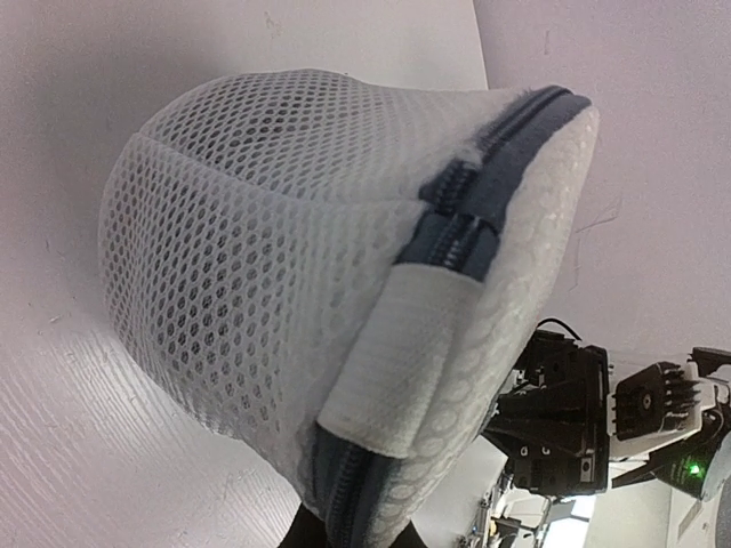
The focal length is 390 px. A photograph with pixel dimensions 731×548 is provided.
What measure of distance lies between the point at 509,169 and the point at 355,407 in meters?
0.049

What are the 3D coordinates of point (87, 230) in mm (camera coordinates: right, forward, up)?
(-127, 154, 18)

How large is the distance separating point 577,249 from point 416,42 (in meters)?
0.493

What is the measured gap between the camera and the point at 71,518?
0.139m

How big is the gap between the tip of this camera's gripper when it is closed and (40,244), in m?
0.159

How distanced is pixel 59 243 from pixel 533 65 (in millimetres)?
699

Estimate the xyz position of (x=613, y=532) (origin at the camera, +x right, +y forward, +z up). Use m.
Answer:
(3.261, 3.382, -3.348)

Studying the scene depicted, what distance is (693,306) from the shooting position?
21.65 inches

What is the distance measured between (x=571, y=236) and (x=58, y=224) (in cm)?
74.7

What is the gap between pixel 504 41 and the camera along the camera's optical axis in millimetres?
572

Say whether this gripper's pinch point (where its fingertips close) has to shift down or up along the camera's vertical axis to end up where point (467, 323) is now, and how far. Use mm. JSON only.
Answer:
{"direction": "up", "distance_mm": 44}

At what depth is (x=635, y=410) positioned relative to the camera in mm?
159

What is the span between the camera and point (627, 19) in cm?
43.9

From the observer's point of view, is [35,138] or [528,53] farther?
[528,53]

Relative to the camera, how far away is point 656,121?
0.483 m

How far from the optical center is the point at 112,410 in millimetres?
167

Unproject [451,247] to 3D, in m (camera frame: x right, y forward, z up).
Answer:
(0.015, 0.062, 0.003)

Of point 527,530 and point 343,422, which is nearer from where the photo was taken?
point 343,422

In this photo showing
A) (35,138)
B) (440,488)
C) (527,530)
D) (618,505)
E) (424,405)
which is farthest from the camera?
(618,505)

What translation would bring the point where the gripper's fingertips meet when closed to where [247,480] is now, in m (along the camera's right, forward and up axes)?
(-0.077, 0.151, -0.099)

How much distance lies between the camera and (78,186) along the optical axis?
0.483 ft

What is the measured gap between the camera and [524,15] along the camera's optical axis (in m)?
0.532

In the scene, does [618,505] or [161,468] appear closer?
[161,468]

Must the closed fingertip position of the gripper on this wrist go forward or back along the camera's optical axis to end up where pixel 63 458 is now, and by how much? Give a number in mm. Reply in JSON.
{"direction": "forward", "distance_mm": 48}

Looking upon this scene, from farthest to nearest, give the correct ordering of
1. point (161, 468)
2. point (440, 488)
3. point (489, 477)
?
point (489, 477), point (440, 488), point (161, 468)

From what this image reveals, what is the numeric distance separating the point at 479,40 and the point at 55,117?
0.627 m

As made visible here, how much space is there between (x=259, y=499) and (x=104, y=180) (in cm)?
24.2
